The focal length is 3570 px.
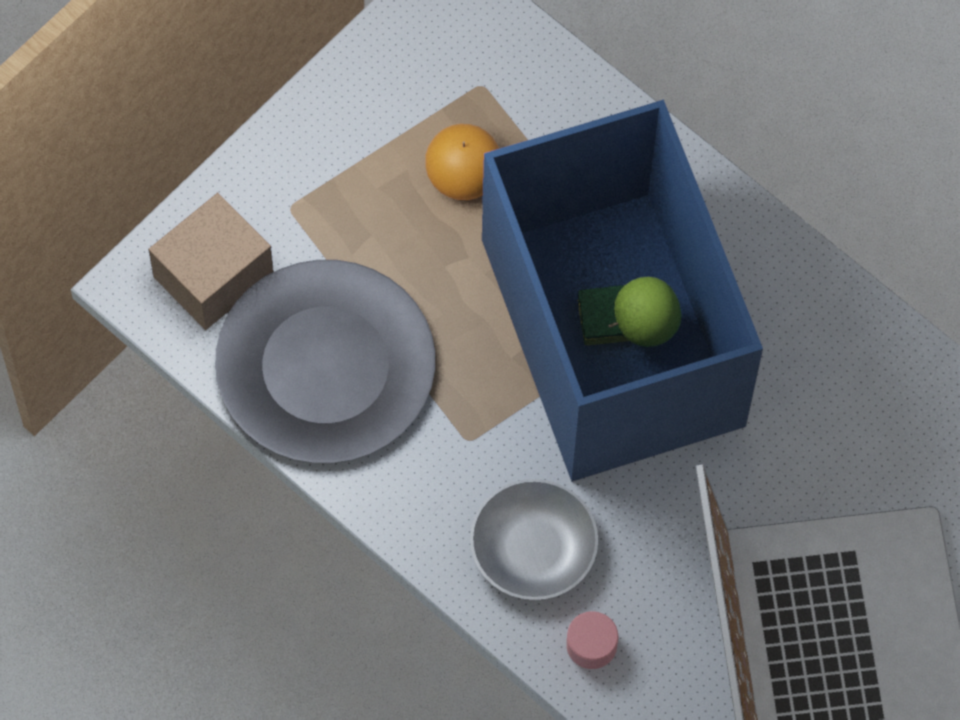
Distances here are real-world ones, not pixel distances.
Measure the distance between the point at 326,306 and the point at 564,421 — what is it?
1.057ft

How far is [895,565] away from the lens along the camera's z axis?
3.788m

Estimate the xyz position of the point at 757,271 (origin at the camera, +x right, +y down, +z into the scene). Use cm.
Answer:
(30.5, -9.7, 393.0)

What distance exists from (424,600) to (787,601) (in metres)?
0.384

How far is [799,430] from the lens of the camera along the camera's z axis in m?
3.858

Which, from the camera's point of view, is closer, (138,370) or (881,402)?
(881,402)

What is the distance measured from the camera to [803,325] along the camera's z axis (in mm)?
3905

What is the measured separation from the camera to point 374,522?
3.813 m

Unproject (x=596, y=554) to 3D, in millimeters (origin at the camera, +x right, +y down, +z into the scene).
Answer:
(124, 207, 3802)

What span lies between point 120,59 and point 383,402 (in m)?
0.502

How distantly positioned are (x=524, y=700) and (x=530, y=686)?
70.9 centimetres

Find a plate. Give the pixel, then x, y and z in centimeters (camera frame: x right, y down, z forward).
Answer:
[325,361], at (-16.8, 0.2, 387.8)

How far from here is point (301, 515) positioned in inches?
178.70

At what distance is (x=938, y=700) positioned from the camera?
12.242 feet

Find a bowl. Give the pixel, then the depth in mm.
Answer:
(534, 539), 3803 mm

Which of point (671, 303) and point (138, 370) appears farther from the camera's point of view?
point (138, 370)

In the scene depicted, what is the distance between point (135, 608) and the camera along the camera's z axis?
14.728 feet

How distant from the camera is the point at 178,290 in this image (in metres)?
3.867

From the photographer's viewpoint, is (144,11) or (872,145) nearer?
(144,11)
